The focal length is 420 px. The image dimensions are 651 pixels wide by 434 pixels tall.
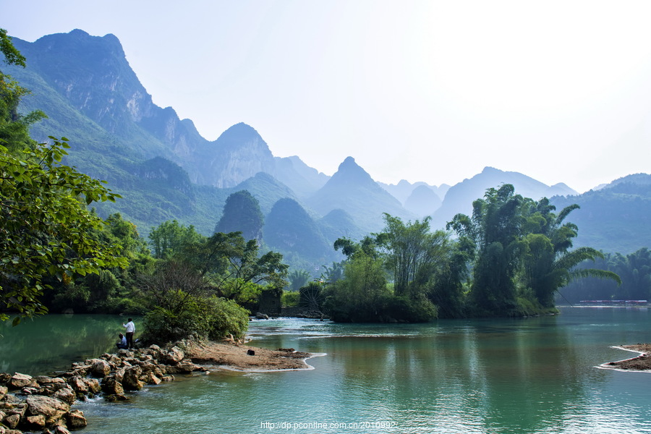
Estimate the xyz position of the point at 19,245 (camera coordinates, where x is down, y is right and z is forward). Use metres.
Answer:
(0.31, -3.33, 4.59)

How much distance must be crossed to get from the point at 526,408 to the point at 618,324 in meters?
34.9

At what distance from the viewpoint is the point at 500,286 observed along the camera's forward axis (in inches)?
2103

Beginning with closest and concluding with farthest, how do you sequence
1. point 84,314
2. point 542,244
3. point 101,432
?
1. point 101,432
2. point 84,314
3. point 542,244

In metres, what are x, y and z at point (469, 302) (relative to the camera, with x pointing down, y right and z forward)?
(10.90, 18.34, 53.53)

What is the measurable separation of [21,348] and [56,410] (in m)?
14.8

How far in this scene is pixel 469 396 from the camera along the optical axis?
11.8 metres

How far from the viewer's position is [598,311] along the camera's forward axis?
63.5 metres

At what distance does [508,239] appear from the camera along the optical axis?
55.5 m

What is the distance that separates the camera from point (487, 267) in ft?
176

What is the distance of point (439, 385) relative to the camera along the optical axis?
13.1m

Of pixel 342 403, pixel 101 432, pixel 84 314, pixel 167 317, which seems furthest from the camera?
pixel 84 314

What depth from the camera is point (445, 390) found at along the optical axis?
12.4 meters

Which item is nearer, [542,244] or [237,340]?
[237,340]

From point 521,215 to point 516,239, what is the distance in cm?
521

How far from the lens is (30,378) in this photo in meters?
11.3

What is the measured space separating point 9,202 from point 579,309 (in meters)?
83.9

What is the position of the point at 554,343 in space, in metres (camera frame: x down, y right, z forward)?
(7.21, 13.00, 23.92)

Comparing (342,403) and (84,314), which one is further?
(84,314)

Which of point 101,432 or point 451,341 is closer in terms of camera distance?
point 101,432

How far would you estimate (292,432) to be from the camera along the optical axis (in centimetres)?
896

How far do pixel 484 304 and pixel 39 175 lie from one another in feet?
181

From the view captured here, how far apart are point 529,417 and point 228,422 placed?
22.7 feet
